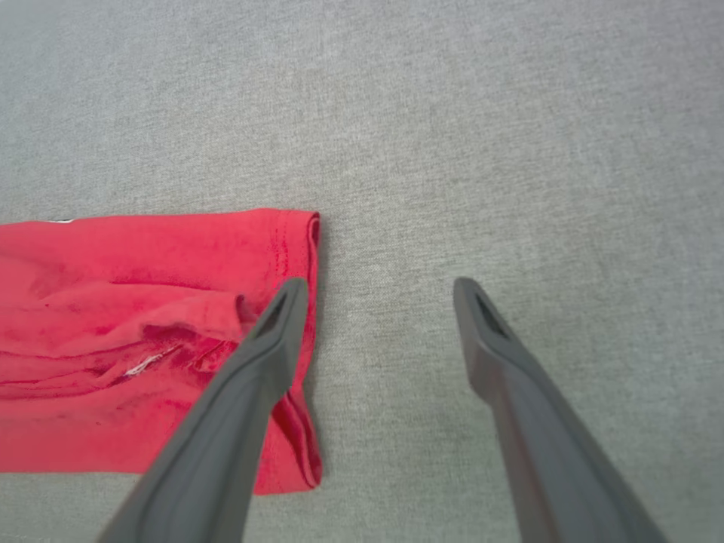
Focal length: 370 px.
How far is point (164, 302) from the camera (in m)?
0.182
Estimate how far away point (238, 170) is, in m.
0.194
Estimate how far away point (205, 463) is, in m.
0.059
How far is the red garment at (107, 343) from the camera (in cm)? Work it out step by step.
Actual span ≈ 13.5 cm
Opposite edges: (107, 217), (107, 470)
Span in the image = 470 - 217 = 253 px
Distance = focal length * actual span / span in the image = 370 * 13.5 / 253 = 19.7 cm
